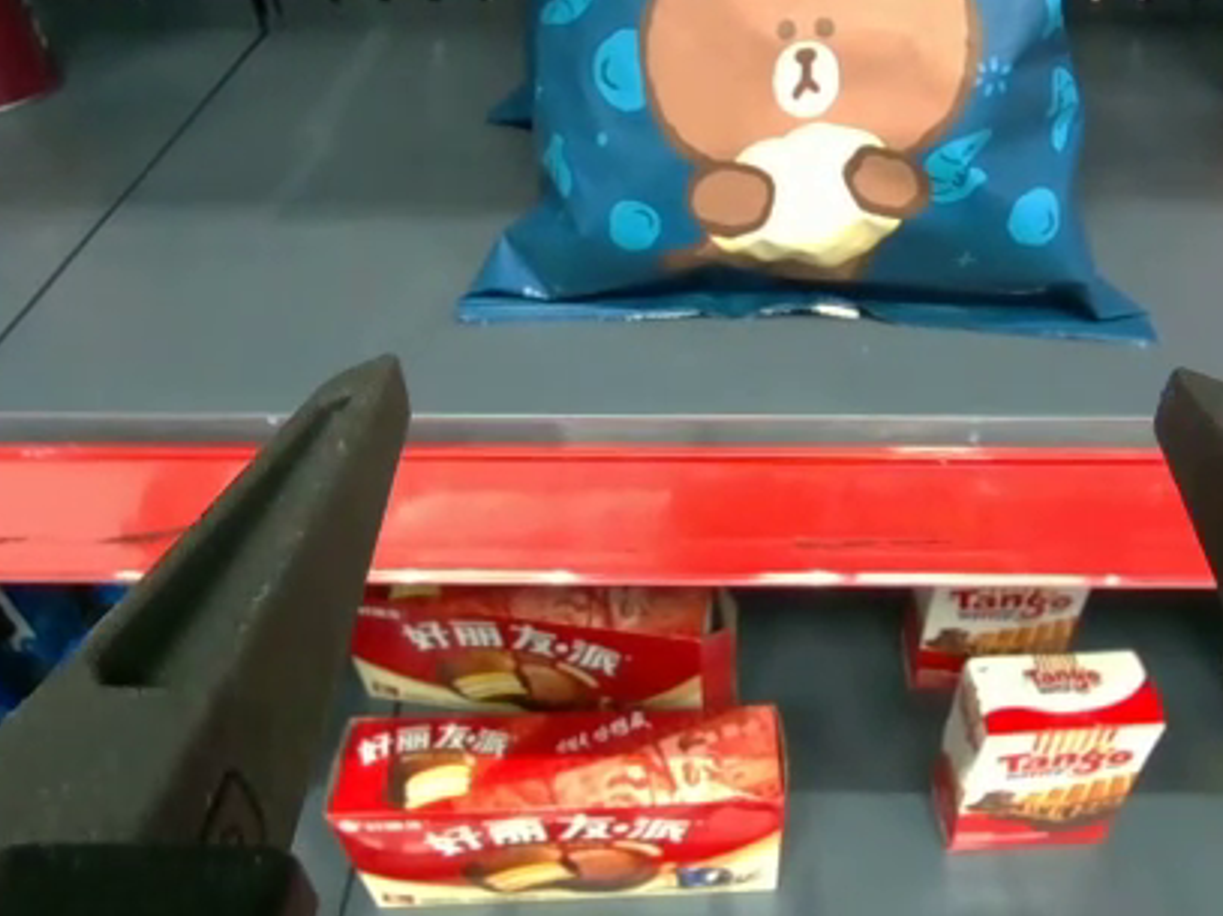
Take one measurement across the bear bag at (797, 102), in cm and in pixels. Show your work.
Actual span ~ 15.9 cm
Edges: (531, 94), (1083, 112)
Span in pixels = sqrt((1083 - 531)**2 + (112 - 94)**2) = 552 px
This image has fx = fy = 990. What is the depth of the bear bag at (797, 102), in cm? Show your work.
Distance = focal length * actual span / span in pixels = 990 * 15.9 / 552 = 28.5 cm
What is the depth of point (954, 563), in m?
0.28
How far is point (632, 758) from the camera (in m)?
0.53
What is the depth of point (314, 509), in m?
0.09
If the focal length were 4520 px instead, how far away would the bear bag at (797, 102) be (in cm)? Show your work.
Distance = focal length * actual span / span in pixels = 4520 * 15.9 / 552 = 130.2 cm
